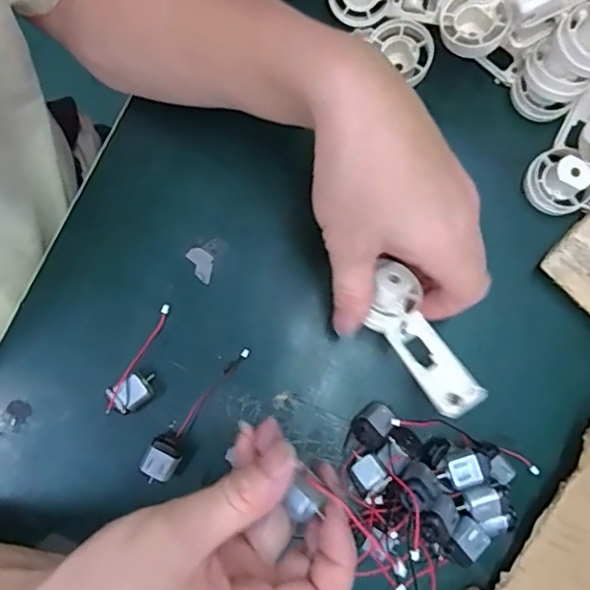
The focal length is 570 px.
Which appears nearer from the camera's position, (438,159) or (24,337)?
(438,159)

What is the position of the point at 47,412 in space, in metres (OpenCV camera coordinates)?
(-0.152, 0.072, 0.352)

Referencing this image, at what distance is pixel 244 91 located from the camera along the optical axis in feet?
0.937

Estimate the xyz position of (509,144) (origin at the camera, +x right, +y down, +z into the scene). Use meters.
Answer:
(0.142, -0.100, 0.380)

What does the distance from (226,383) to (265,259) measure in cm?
8.0

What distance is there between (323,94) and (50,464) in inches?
10.45

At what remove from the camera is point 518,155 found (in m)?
0.378

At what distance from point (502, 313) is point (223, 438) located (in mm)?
188

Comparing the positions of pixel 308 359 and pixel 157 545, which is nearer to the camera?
pixel 157 545

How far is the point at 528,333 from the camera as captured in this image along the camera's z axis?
0.352 m

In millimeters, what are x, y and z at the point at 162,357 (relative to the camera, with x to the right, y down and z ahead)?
(-81, 38, 351)

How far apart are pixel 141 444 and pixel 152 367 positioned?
46mm

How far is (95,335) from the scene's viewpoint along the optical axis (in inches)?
14.00

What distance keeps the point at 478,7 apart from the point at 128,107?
0.220 meters

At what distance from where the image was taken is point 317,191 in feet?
0.890

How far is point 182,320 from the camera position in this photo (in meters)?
0.354

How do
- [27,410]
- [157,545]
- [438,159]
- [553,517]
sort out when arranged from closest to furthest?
1. [157,545]
2. [438,159]
3. [553,517]
4. [27,410]

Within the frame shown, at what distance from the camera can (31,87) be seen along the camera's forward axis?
34.2cm

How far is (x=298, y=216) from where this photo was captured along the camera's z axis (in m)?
0.364

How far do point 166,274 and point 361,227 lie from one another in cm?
14.2

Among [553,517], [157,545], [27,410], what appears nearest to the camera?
[157,545]

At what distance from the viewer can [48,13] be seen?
13.13 inches
